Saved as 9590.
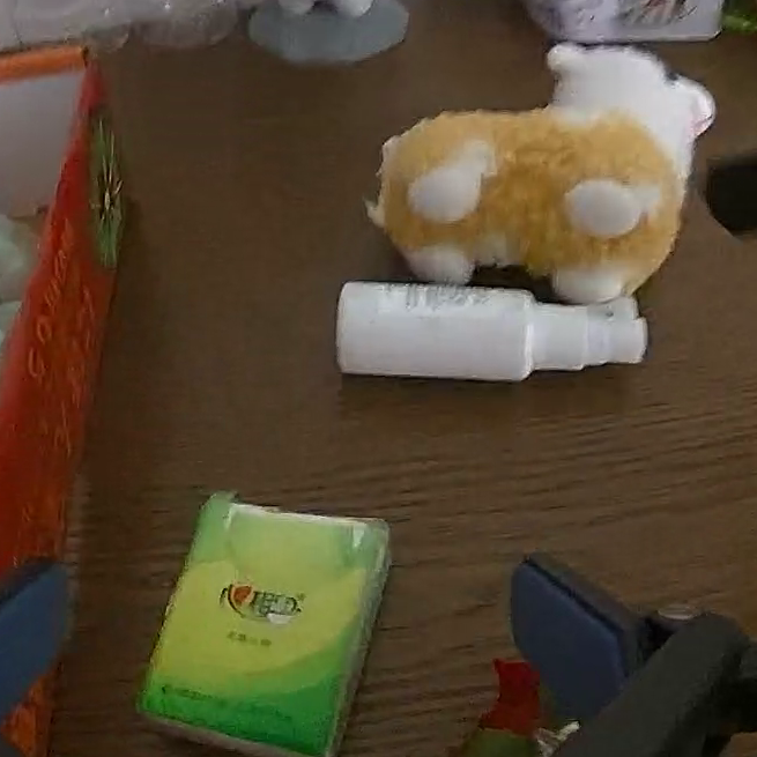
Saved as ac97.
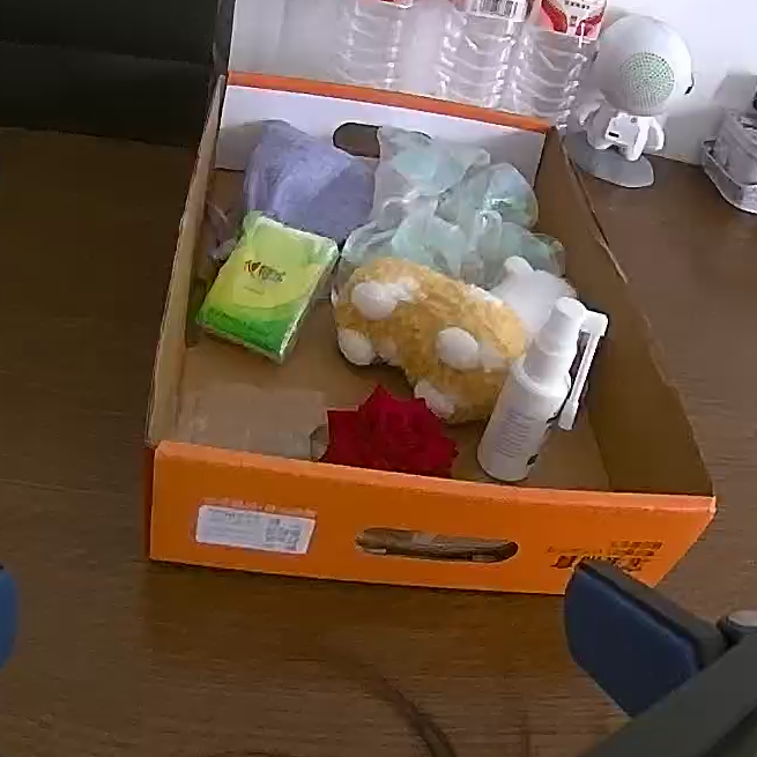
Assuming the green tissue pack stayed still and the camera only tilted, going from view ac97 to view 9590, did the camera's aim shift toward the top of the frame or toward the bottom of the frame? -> Toward the top of the frame
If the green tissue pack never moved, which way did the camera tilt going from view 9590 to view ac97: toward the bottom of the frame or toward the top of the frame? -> Toward the bottom of the frame
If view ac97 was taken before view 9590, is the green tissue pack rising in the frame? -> No
